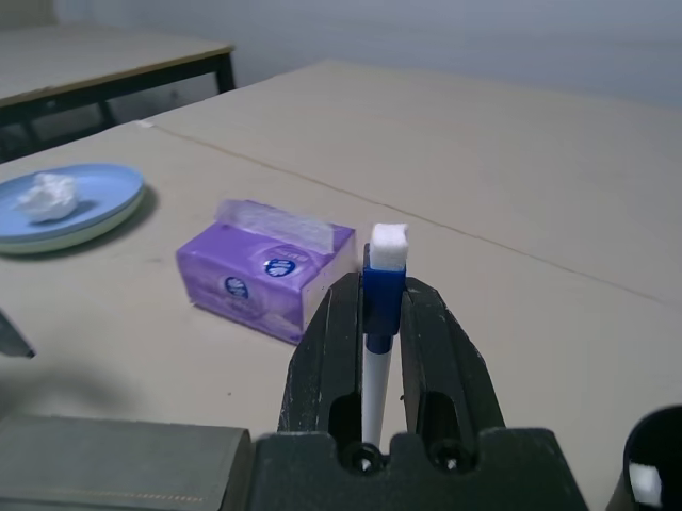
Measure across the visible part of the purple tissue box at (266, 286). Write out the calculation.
Physical size ≈ 8.0 cm
Edge pixels: (265, 333), (268, 237)
Size in pixels = √((268 - 265)² + (333 - 237)²) = 96 px
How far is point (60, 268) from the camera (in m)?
0.433
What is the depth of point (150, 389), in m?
0.311
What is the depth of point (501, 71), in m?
1.066
